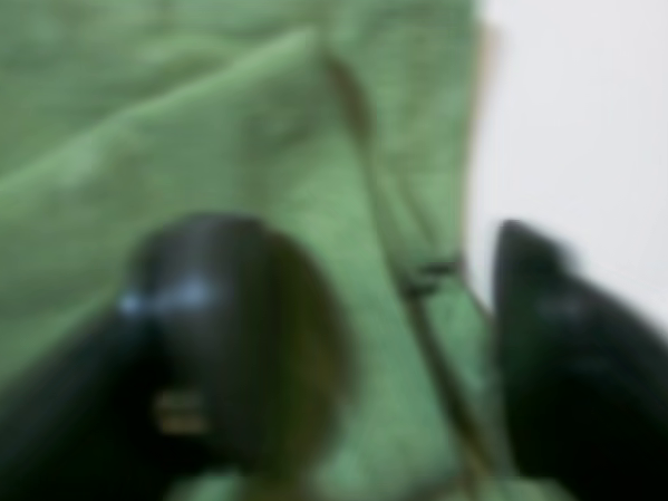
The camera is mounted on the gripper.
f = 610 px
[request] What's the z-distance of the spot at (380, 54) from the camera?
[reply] 10.6 cm
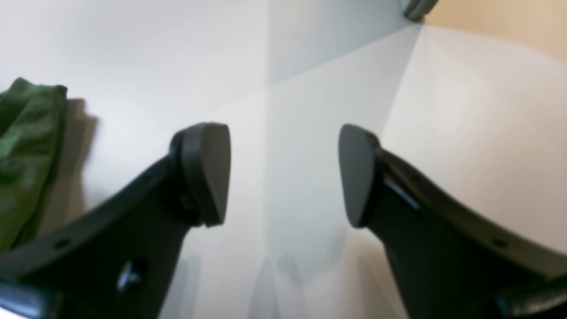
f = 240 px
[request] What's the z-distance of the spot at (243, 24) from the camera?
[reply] 25.9 cm
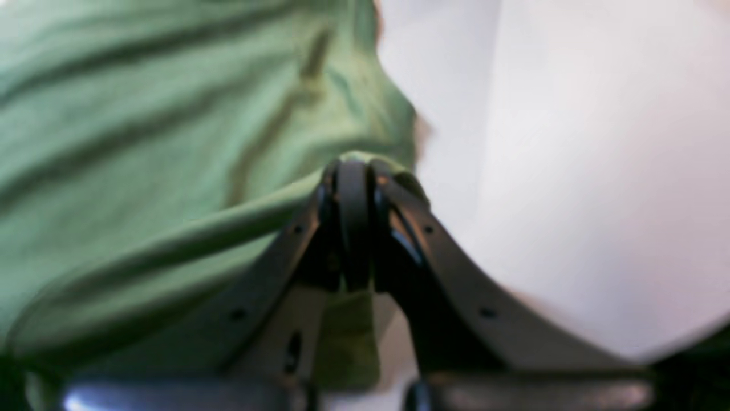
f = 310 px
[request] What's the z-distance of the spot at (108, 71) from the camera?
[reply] 23.5 cm
